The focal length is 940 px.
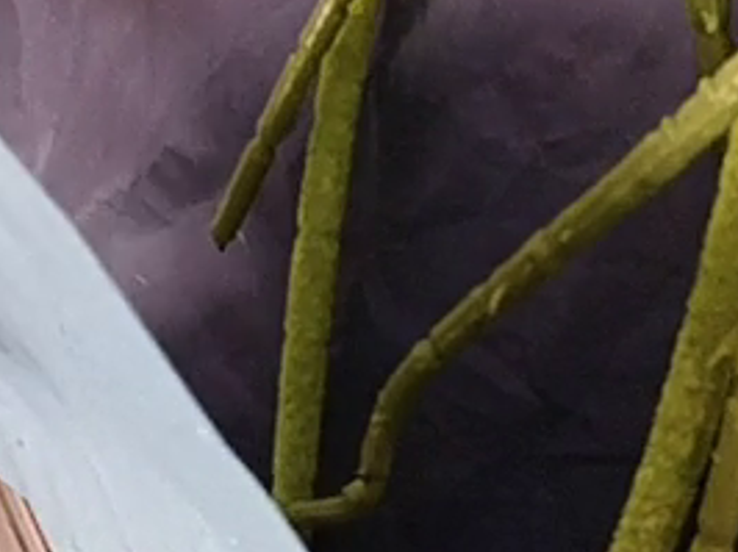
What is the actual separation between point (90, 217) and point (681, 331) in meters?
0.183

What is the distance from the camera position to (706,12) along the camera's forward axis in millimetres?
104

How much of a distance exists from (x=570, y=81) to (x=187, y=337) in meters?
0.111

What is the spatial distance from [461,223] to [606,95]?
0.030m

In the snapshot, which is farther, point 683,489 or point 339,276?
point 339,276

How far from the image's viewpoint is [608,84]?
0.385 feet

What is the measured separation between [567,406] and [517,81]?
1.80 inches

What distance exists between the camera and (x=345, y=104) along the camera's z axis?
6.11 inches

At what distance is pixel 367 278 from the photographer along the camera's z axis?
154mm

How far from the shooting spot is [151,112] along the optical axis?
0.223 meters

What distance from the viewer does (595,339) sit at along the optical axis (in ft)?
0.385

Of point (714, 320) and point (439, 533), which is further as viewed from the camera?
point (439, 533)

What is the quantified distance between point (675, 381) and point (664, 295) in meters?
0.012

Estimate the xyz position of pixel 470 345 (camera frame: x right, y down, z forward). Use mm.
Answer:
(14, 10, 133)

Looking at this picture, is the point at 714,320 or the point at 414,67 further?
the point at 414,67

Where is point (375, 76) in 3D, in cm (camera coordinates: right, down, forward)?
(0.1, -3.3, 15.5)

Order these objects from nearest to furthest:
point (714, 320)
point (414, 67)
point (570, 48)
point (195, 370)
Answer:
point (714, 320) < point (570, 48) < point (414, 67) < point (195, 370)

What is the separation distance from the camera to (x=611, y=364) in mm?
115

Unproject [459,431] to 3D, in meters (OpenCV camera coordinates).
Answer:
(0.013, 0.023, 0.135)

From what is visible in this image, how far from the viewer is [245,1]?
7.55 inches

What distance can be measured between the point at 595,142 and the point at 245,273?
0.281 ft

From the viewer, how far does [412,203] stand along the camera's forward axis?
146 millimetres

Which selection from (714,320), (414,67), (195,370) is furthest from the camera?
(195,370)
